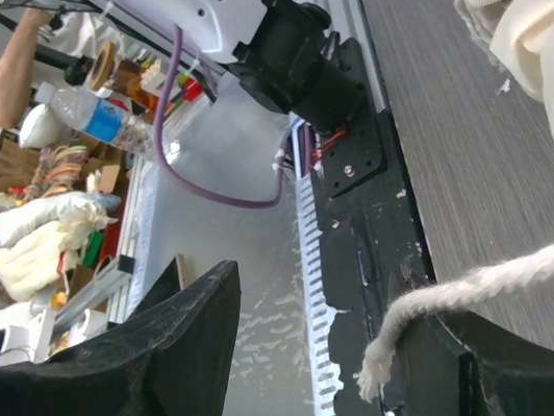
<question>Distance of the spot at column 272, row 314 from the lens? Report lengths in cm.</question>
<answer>44.6 centimetres</answer>
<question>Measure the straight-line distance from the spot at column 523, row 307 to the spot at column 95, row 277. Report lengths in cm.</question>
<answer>70.5 centimetres</answer>
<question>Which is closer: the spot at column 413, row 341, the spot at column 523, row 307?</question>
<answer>the spot at column 413, row 341</answer>
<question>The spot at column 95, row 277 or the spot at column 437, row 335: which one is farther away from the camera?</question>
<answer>the spot at column 95, row 277</answer>
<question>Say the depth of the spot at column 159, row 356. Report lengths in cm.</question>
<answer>7.8 centimetres</answer>
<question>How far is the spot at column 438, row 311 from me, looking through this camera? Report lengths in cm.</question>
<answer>9.7 centimetres</answer>
